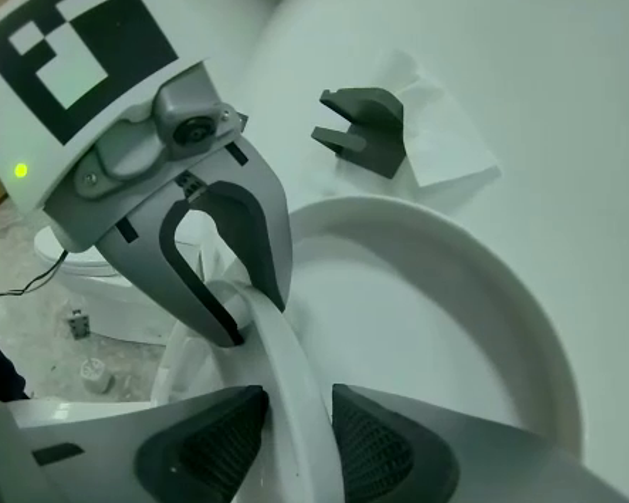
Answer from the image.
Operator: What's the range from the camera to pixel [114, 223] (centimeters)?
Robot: 7.4 cm.
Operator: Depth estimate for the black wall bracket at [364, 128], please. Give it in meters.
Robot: Looks like 0.392 m.
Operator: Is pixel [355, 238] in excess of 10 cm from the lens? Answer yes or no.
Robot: yes
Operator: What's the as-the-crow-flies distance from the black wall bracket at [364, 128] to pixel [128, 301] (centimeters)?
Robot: About 95.5 cm apart.
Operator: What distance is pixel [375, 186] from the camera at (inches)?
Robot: Estimated at 14.0 in.
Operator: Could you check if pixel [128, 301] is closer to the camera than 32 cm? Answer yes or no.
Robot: no
